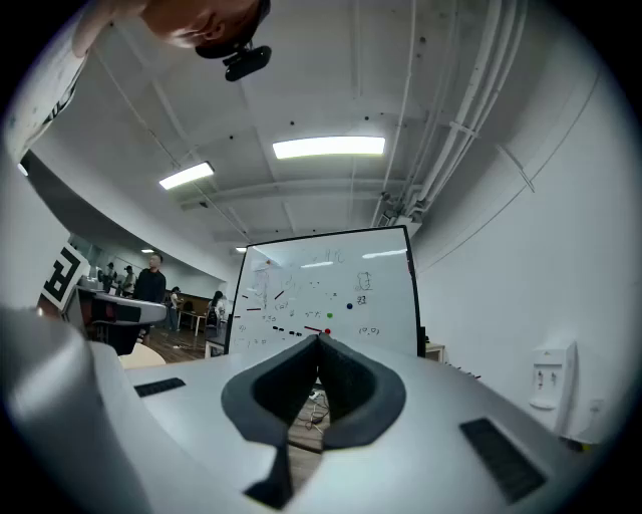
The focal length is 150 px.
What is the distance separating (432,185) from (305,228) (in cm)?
296.2

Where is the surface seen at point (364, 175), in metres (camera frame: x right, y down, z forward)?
(0.754, -1.430, 2.393)

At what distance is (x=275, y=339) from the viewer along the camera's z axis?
81.4 centimetres

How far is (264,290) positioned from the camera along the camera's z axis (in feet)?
3.187

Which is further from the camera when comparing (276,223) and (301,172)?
(276,223)

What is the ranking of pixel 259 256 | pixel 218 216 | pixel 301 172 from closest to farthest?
pixel 259 256 < pixel 301 172 < pixel 218 216

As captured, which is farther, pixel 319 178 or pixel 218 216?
pixel 218 216

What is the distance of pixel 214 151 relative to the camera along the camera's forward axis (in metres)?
2.010

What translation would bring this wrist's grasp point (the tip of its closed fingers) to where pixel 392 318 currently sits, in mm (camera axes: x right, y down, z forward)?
(357, 248, 567)

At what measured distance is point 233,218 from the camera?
139.52 inches

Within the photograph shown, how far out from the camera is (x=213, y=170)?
1.642 m

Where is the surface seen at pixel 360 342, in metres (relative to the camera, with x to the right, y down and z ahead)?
(0.194, 0.421, 0.676)

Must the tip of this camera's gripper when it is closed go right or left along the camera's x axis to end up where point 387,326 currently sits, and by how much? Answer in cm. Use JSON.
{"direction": "right", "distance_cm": 33.0}

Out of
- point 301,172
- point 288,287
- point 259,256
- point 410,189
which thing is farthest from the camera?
point 301,172

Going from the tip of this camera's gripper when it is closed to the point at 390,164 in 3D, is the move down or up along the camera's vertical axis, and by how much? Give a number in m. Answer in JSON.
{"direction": "up", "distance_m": 1.260}

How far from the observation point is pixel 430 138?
1409 millimetres

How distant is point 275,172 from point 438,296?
379.1 cm

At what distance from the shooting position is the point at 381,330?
2.194 ft

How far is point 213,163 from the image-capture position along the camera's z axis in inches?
87.51

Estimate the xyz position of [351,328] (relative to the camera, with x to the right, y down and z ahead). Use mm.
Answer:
(153, 362, 718)

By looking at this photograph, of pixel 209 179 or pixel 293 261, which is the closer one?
pixel 293 261

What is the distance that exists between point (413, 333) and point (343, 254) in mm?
566

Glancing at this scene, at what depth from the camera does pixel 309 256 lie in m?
0.965

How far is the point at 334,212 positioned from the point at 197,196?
3298 mm

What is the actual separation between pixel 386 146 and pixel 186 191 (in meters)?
4.279

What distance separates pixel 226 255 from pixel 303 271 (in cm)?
516.4

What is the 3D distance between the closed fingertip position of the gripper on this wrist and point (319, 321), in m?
0.738
